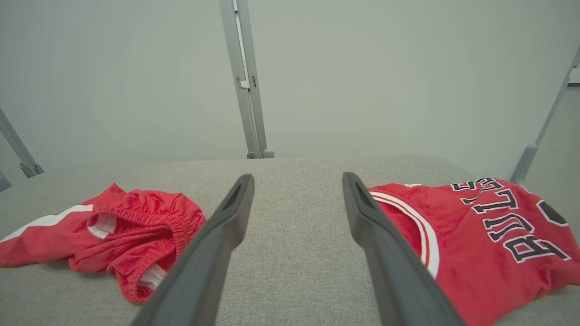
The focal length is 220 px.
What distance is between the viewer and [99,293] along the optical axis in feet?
0.810

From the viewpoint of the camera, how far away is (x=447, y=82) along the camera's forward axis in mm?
671

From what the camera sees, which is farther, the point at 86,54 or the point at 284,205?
the point at 86,54

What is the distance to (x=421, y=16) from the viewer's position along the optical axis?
0.594 meters

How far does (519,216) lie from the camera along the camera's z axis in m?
0.250

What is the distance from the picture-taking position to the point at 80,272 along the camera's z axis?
0.822 feet

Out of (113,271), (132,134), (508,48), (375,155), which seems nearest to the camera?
(113,271)

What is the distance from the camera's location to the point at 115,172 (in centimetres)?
50.4

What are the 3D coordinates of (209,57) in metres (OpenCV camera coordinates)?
(-0.244, -0.323, 0.681)

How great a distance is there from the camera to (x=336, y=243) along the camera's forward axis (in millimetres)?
283

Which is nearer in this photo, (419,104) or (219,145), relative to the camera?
(419,104)

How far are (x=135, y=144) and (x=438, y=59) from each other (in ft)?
3.517

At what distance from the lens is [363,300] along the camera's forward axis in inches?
8.81

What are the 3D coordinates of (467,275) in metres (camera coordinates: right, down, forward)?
(0.174, 0.110, 0.211)

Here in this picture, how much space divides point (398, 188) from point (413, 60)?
20.66 inches

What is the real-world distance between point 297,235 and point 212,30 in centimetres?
64.0

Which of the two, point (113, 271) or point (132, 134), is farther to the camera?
point (132, 134)

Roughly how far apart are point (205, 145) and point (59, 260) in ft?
1.894

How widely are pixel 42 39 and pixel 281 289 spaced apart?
105.4 cm

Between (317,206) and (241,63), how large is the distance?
544 mm

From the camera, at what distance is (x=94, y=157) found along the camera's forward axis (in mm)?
889

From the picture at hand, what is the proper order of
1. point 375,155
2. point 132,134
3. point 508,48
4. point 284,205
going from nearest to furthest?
point 284,205 < point 375,155 < point 508,48 < point 132,134

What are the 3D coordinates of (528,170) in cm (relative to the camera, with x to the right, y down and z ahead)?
(86.2, 2.8, 76.7)
